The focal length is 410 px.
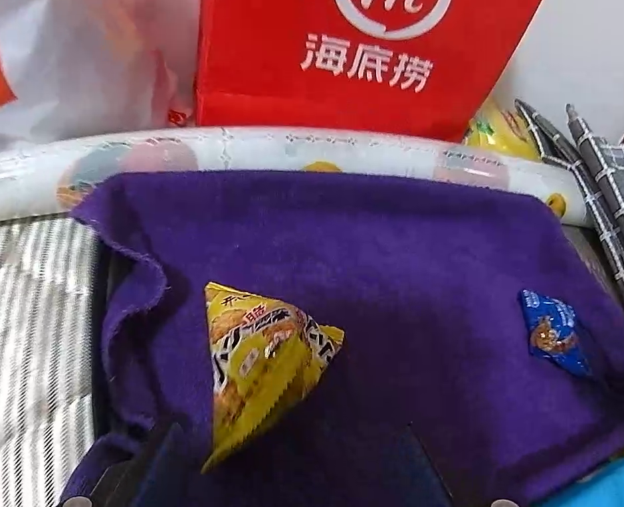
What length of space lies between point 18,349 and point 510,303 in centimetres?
30.1

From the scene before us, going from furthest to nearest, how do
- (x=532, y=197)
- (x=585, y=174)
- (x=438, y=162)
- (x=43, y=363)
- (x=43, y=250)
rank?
(x=585, y=174)
(x=532, y=197)
(x=438, y=162)
(x=43, y=250)
(x=43, y=363)

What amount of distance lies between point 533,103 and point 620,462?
1.551 ft

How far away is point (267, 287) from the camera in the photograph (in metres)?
0.218

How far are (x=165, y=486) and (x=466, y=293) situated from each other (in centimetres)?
22.4

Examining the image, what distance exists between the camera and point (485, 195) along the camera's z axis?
0.297 metres

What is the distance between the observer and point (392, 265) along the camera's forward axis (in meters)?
0.253

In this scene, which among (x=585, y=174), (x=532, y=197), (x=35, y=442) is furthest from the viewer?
(x=585, y=174)

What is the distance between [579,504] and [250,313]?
160mm

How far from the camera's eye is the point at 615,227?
0.335 metres

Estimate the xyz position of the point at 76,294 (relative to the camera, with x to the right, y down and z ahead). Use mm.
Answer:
(-125, 18, 192)

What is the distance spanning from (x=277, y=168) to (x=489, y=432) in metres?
0.191

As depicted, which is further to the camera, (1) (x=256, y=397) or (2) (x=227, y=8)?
(2) (x=227, y=8)

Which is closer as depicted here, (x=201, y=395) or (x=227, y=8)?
(x=201, y=395)

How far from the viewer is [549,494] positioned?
0.134 metres

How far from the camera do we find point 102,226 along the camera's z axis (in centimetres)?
17.9

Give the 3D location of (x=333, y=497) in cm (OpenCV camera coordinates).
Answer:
(1.0, 10.2, 15.0)

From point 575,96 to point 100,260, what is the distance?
0.610m

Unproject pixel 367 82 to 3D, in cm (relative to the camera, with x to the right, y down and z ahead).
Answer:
(4.0, -12.6, 27.9)

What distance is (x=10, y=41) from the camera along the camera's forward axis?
0.494ft

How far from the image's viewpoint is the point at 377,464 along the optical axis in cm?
16.6

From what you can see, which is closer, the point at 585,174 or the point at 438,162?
the point at 438,162

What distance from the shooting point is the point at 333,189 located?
0.252 m
